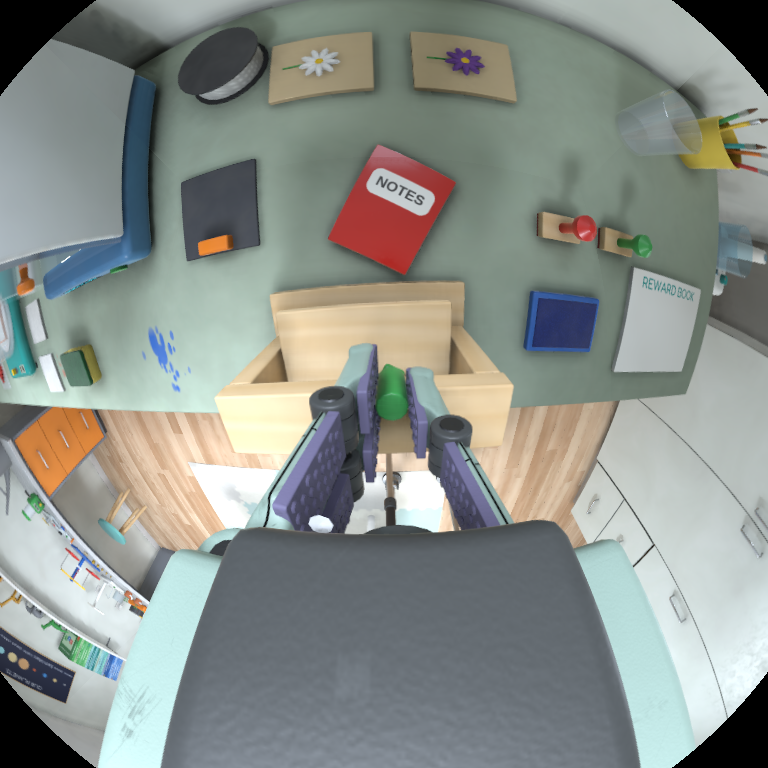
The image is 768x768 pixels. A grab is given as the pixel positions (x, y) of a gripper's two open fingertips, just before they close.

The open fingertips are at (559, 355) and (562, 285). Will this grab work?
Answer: Yes

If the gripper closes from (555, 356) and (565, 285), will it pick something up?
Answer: Yes

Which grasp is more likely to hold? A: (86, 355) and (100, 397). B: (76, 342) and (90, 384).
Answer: B

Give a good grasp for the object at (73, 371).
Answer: [[75, 343], [99, 383]]

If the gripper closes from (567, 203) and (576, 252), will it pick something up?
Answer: Yes

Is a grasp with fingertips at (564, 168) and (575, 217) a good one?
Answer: No

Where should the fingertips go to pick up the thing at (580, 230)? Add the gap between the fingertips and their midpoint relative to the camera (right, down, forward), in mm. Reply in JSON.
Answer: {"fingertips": [[569, 205], [574, 250]], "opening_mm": 46, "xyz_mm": [186, -155, 215]}

